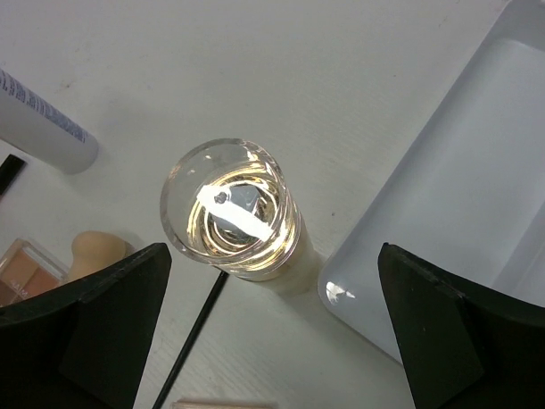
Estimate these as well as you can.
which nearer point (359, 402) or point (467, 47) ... point (359, 402)
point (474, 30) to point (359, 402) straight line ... 31.0 centimeters
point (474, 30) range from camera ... 29.9 centimeters
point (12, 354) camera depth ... 6.2 centimeters
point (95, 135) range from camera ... 33.1 centimeters
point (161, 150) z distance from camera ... 31.3 centimeters
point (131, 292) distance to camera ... 11.1 centimeters
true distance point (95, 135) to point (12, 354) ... 30.9 centimeters
